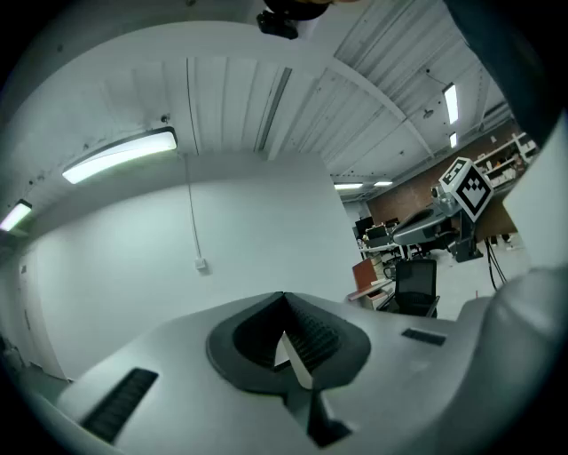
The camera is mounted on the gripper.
Input: From where this photo was taken, how far away is the point at (357, 266)? (Unit: metres) Reply in plain English.
Output: It's about 1.83 m away.
Input: Taking 2.1 m as the threshold, is the point at (258, 257) beyond it from the camera?
Output: Nope
Input: Check whether the distance from the camera to the point at (289, 139) exceeds 4 m.
Output: Nope
Input: whats closer to the camera the point at (276, 301) or the point at (209, 226)
Reply in plain English.
Output: The point at (276, 301), I think.
Input: Camera-to-point at (202, 218) range? (Unit: metres) Reply in plain English.
Output: Roughly 1.24 m.
Input: how far is the point at (202, 218) from the point at (289, 139) in real life
(Unit: metres) Reply in plain English.
Output: It comes to 1.53 m.
Input: For this image, determine the depth of the point at (407, 192). (Unit: metres) Reply in plain English.
Output: It's roughly 4.28 m from the lens.
Input: Distance, the point at (357, 266) to the point at (258, 257)? (Unit: metres) Reply in plain English.
Output: Looks like 1.46 m.
